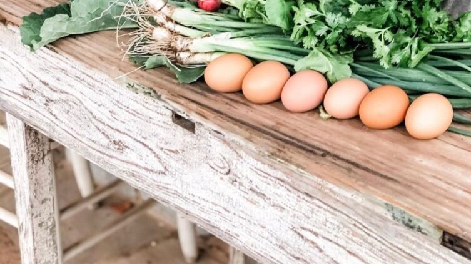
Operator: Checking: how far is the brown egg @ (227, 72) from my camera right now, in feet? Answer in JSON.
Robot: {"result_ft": 5.1}
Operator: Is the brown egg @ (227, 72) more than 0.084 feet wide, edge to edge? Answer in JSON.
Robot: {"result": true}
